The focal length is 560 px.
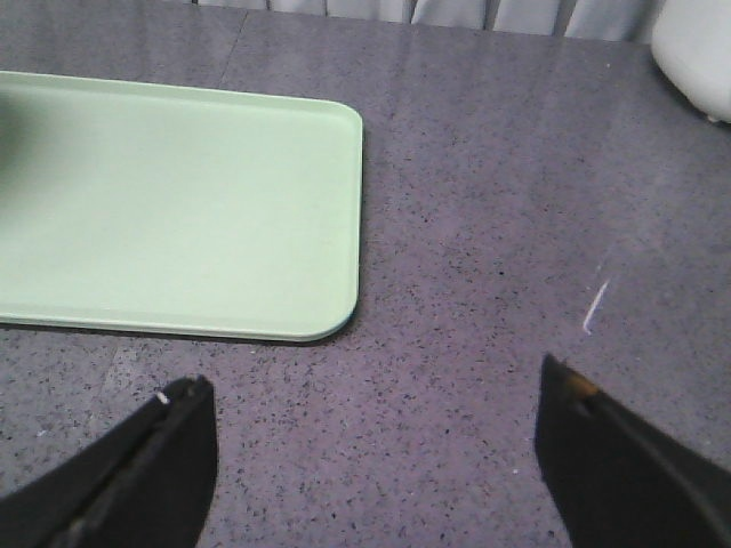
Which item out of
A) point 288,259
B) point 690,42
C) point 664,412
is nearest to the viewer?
point 664,412

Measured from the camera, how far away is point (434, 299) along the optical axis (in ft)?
1.201

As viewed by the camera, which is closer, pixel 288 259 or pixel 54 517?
pixel 54 517

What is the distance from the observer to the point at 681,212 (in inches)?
17.87

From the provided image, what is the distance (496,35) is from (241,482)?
0.587 metres

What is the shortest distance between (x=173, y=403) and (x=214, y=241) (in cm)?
29.4

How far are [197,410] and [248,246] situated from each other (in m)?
0.285

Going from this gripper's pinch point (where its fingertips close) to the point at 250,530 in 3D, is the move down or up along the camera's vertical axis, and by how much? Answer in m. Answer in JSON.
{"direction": "down", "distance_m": 0.091}

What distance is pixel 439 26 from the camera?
0.674 metres

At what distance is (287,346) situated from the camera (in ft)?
1.083

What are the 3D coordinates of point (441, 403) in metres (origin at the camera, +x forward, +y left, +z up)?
(0.312, -0.044, -0.079)

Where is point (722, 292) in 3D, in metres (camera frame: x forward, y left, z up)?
(0.392, -0.249, -0.022)

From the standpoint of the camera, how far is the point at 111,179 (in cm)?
41.9

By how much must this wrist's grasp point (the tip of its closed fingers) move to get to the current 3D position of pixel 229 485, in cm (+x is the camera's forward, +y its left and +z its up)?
(15.4, 6.7, -7.6)

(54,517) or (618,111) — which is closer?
(54,517)

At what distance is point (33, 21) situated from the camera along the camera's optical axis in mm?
595

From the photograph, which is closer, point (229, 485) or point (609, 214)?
point (229, 485)

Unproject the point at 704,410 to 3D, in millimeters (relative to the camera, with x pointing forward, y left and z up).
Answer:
(323, -195, -85)

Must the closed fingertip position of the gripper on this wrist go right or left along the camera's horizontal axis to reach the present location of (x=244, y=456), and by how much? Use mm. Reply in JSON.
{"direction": "left", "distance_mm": 61}

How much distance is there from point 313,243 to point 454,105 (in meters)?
0.242

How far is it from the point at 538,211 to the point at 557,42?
33.1 centimetres

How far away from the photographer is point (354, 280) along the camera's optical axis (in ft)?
1.169

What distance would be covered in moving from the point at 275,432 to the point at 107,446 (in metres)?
0.216

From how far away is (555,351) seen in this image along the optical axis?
13.58 inches

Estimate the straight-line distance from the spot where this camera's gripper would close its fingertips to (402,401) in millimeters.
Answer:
201

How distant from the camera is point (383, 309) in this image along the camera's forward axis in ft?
1.169

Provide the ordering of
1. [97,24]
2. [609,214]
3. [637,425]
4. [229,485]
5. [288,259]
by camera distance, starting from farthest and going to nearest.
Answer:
1. [97,24]
2. [609,214]
3. [288,259]
4. [229,485]
5. [637,425]
